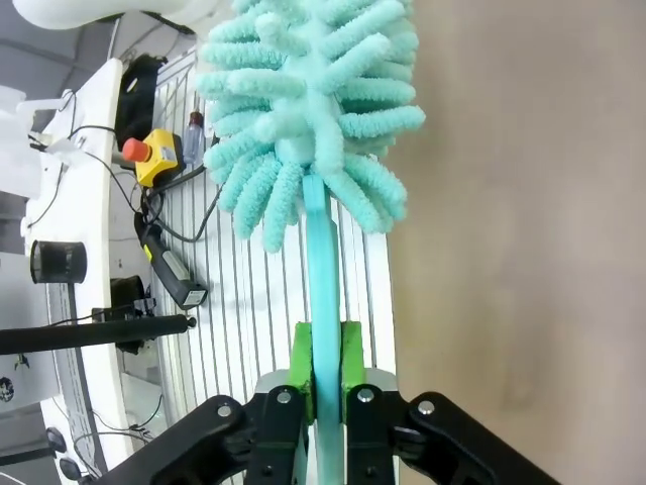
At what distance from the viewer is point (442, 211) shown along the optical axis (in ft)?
0.827

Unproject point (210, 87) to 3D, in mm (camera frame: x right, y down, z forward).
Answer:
(-36, -51, 105)

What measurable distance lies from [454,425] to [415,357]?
0.178m

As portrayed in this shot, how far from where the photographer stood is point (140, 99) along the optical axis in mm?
961

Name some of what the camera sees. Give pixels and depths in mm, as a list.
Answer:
- handle [323,263]: 115 mm

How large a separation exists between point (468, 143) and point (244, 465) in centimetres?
24.3

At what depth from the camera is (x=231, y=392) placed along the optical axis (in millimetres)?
525

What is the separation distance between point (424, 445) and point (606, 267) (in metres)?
0.196

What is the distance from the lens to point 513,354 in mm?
221

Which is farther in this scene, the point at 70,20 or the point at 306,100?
the point at 70,20

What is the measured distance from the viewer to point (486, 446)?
76 mm

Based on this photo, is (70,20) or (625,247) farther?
(70,20)

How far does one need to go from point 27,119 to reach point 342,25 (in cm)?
83.1

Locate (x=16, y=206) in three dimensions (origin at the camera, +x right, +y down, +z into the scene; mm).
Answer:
(-1936, -266, 1705)

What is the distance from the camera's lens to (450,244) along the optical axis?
0.813ft

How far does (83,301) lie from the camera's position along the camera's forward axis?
22.93 inches

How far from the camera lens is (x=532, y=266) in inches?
8.61
